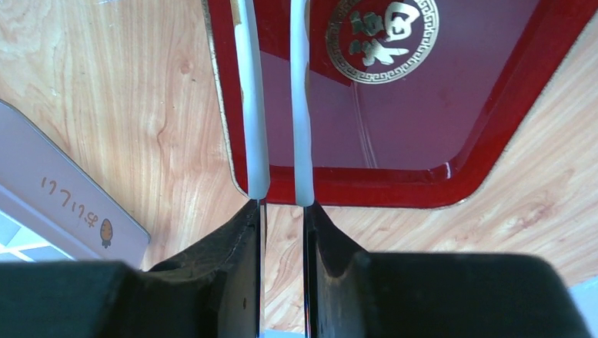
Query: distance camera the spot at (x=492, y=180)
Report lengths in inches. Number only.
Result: 9.7
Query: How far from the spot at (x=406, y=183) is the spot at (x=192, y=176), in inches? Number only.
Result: 6.3
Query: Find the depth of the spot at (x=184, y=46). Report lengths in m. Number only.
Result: 0.173
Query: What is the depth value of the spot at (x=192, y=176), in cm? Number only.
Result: 24.9
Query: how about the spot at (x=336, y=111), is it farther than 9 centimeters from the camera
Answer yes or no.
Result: Yes
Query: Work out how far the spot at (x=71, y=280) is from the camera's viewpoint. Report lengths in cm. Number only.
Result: 3.3
